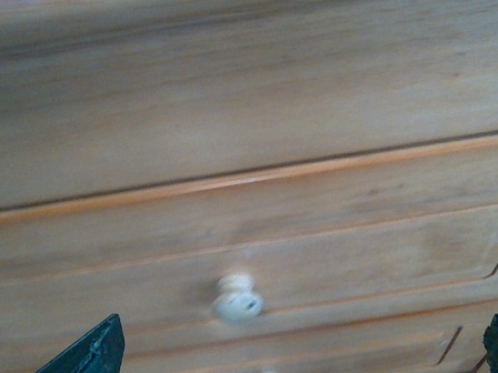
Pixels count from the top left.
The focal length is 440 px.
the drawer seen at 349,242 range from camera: 8.3in
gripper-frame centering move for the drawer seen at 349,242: right: 1.3in, down: 1.7in
